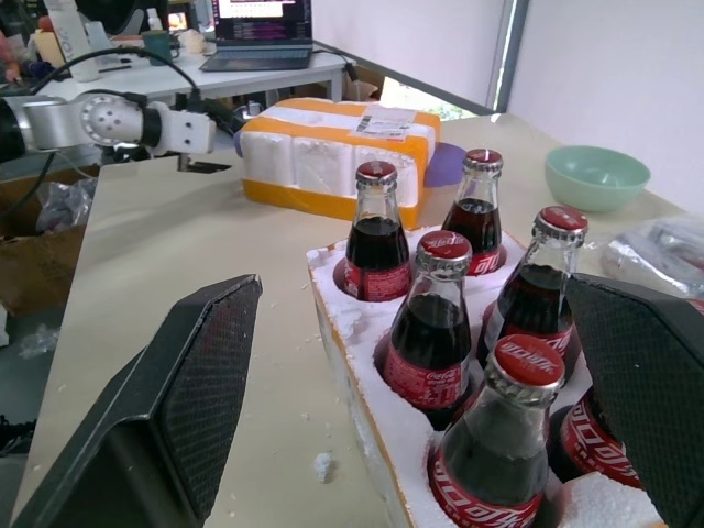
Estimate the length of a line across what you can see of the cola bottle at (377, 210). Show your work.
True span ≈ 10.0 cm
Edges: (377, 161), (377, 300)
Span in pixels = 300 − 161 = 139 px
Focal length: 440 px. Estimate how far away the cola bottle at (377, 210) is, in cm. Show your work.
Depth = focal length × true span / span in pixels = 440 × 10.0 / 139 = 31.7 cm
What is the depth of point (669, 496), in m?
0.07
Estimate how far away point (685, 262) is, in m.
0.43
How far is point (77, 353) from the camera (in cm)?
40.8
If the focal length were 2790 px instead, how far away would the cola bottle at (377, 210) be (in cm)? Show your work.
Depth = focal length × true span / span in pixels = 2790 × 10.0 / 139 = 200.7 cm
